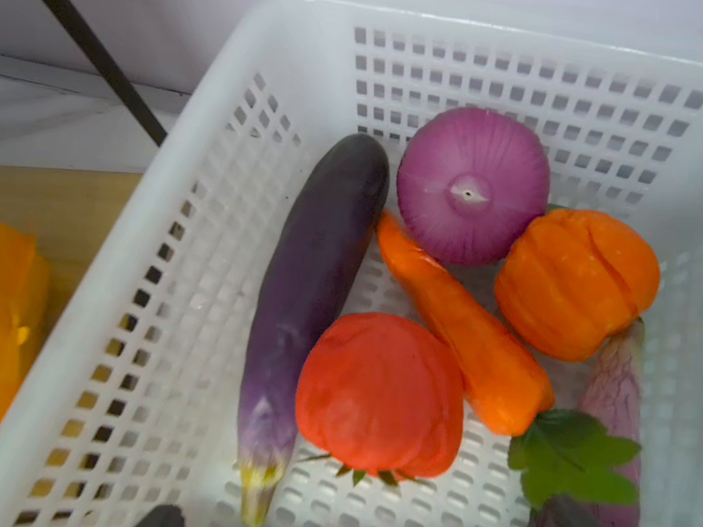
The onion would end up on which side, right or left, if the picture were turned through 360°?
right

Would shifting the gripper to the right, as the camera sees it, shrink its sideways misalignment with the onion?
yes

